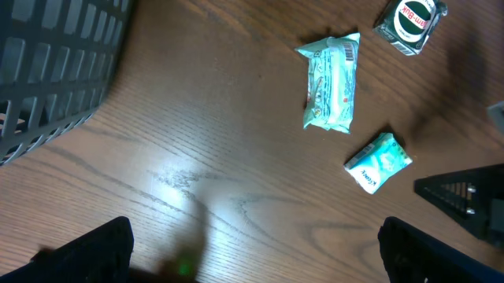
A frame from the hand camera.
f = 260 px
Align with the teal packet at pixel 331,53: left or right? right
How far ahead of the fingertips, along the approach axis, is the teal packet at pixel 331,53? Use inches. 9.6
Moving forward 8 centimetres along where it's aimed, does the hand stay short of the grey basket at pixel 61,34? yep
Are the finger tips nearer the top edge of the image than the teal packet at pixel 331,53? nope
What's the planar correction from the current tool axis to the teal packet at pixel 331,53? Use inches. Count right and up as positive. [3.6, 1.3]
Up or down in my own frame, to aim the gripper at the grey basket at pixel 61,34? up
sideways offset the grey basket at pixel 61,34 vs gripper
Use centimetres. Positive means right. -12.8
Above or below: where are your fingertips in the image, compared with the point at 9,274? above
